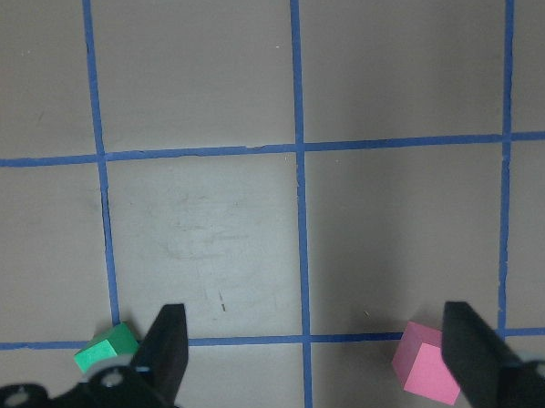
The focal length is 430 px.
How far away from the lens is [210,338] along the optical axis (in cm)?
53.6

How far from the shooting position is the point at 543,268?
50.3 centimetres

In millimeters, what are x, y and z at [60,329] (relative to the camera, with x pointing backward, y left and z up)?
(-545, 268, -159)

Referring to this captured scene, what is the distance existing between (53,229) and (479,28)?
0.552m

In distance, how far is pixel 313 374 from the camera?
1.754 feet

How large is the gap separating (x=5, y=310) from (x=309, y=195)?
41.1 centimetres

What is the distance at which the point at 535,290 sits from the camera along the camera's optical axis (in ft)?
1.664

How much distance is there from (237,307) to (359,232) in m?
0.176

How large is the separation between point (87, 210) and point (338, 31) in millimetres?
364

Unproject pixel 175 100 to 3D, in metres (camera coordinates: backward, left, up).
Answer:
(-0.500, 0.113, 0.120)

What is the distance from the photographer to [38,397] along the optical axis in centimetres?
9.4

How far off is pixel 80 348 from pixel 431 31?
1.874 feet

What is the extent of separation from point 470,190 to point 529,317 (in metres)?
0.176

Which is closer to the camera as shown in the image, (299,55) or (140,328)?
(299,55)

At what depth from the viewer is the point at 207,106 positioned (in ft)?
1.637

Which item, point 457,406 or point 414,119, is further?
point 457,406

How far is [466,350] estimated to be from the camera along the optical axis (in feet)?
0.405

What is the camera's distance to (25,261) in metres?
0.535

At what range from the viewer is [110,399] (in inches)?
3.63

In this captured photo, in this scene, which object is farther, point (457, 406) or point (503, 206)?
point (457, 406)

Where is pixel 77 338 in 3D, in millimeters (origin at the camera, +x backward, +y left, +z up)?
(-545, 248, -171)
